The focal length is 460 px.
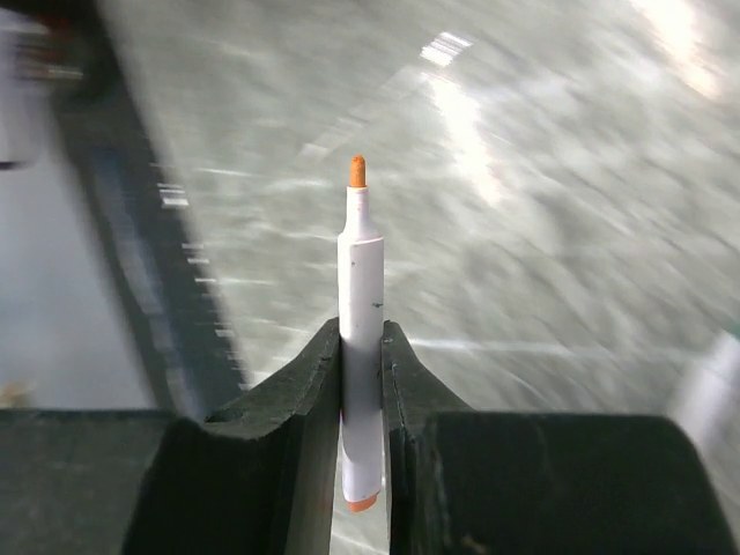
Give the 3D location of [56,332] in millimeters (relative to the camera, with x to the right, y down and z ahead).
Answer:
(-315, 56, 440)

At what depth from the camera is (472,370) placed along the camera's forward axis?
20.7 cm

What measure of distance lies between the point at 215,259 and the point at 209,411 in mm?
110

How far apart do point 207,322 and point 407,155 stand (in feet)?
0.60

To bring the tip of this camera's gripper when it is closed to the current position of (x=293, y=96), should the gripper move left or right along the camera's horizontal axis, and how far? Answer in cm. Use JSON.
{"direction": "left", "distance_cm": 4.0}

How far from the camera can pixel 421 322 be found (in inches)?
8.57

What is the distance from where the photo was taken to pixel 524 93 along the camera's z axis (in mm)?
177

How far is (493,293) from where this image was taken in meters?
0.20

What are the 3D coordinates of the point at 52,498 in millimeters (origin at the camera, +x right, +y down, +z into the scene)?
(-22, 15, 30)

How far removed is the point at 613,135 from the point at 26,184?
49.5cm

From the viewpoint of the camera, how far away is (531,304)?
18.8 cm

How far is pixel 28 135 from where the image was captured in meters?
0.41

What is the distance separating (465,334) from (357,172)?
0.12 meters

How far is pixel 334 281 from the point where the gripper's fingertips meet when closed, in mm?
96

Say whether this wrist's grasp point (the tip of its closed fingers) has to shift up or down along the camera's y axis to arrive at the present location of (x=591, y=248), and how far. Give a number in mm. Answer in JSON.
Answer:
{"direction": "up", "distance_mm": 29}

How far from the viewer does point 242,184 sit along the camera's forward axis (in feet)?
0.89

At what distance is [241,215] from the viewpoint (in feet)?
0.90

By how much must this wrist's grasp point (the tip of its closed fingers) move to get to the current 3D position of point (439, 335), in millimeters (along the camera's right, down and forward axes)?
(34, 10, 64)

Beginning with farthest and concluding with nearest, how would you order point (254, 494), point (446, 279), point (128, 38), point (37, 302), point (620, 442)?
1. point (37, 302)
2. point (128, 38)
3. point (446, 279)
4. point (254, 494)
5. point (620, 442)

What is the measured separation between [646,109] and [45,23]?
41.8 centimetres

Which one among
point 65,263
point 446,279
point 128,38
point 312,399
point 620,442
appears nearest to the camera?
point 620,442

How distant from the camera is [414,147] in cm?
20.6

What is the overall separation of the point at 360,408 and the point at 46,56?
0.41m

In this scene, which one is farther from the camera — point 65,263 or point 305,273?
point 65,263

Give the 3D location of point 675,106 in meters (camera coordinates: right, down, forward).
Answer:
(0.100, -0.057, 0.152)

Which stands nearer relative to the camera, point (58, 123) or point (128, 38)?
point (128, 38)

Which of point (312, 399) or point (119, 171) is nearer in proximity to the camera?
point (312, 399)
